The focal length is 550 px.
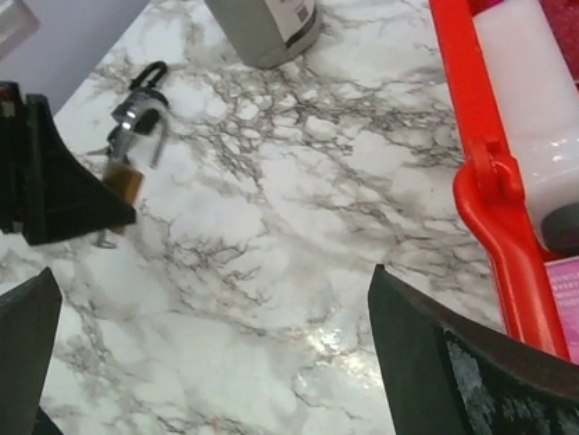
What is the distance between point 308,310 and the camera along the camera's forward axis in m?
0.44

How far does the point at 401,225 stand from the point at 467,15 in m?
0.25

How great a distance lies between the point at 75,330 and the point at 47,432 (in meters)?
0.10

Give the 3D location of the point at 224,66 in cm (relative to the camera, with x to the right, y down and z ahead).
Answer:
(-7.8, -17.8, 63.7)

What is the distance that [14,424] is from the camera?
11.4 centimetres

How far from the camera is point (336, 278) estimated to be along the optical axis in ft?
1.47

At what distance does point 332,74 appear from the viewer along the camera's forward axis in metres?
0.56

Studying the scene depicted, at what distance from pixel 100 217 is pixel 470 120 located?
0.28 metres

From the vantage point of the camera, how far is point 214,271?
19.45 inches

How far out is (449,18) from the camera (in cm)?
22.4

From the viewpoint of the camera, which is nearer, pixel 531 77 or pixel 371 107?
pixel 531 77

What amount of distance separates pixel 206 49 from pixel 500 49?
399mm

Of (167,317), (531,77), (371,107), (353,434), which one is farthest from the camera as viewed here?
(371,107)

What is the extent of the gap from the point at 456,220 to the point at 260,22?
0.904 ft

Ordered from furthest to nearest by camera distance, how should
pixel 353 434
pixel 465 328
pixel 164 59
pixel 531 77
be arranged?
pixel 164 59
pixel 353 434
pixel 531 77
pixel 465 328

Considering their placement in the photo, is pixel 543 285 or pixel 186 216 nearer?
pixel 543 285

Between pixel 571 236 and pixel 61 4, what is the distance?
0.68 metres

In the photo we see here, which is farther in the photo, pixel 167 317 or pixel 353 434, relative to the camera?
pixel 167 317

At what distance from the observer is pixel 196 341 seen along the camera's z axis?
464 millimetres

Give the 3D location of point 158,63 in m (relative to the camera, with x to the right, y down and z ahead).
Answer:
(-0.165, -0.194, 0.674)

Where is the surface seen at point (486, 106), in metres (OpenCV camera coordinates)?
(0.068, -0.039, 0.197)

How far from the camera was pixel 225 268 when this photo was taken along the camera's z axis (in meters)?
0.49

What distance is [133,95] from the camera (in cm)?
63.1
